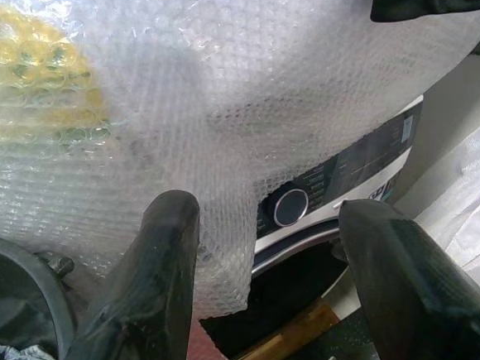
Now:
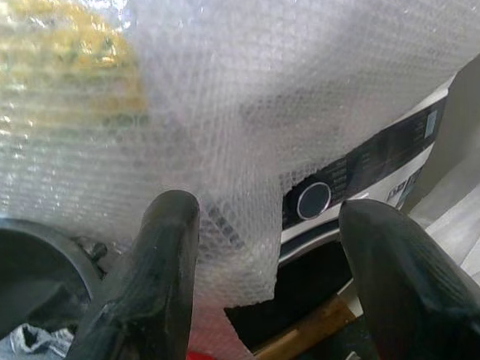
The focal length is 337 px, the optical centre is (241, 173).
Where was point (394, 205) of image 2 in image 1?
hidden
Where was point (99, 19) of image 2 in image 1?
[41, 29]
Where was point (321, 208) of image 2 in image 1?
[299, 215]
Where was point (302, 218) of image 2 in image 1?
[279, 226]
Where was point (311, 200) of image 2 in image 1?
[288, 207]
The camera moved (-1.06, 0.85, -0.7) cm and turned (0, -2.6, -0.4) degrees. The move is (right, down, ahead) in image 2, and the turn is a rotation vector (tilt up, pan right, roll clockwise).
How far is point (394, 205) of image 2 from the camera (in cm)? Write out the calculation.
Match in image 1: hidden, so can't triangulate
Depth by eye ≈ 54.6 cm
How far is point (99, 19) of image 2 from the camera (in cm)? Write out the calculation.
Match in image 1: (41, 29)
Lens distortion: small
With the camera's turn undone = (41, 29) rotated by (0, 2.6, 0.4) degrees = (62, 31)
Disparity in x = 62 - 99 = -37 px
Pixels from centre = 62 - 241 = -179 px
Depth = (focal length × move right - pixels from centre × move ahead) / disparity = (337 × (-1.06) - (-179) × (-0.7)) / (-37) = (-357.22 - 125.3) / (-37) = -482.52 / (-37) = 13.0 cm
